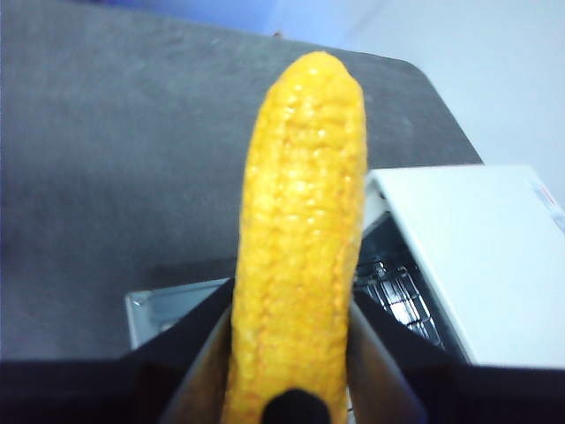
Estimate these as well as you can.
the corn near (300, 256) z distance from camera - 9.4 cm
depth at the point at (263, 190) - 9.5 cm
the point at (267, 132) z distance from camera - 9.7 cm
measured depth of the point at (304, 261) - 9.4 cm
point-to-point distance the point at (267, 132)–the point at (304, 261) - 3.3 cm
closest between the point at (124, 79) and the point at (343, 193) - the point at (343, 193)
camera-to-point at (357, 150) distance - 9.8 cm
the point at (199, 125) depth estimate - 52.6 cm
